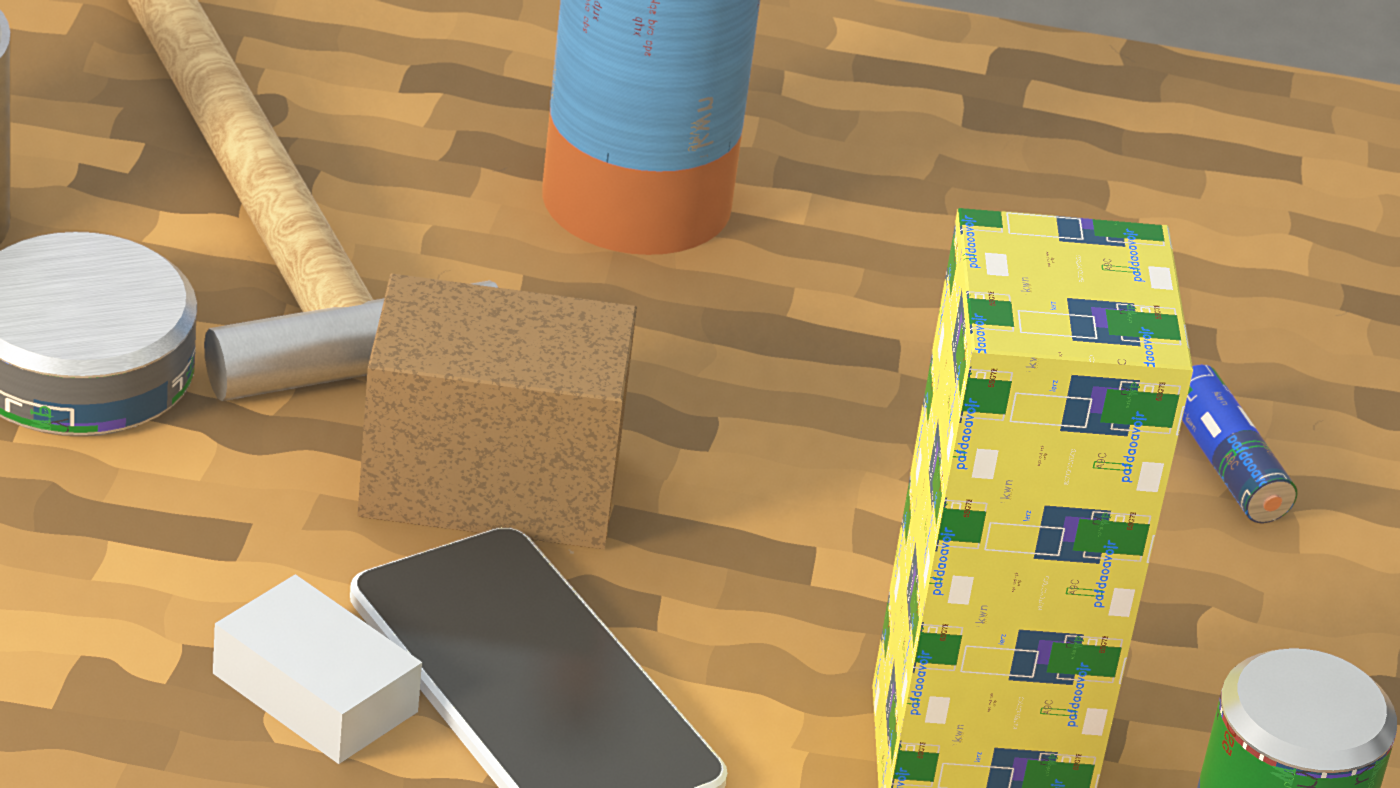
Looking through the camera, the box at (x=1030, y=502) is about 1.23 m away.
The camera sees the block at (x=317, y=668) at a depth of 1.32 m.
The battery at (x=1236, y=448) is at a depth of 1.47 m.
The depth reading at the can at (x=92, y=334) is 1.42 m.
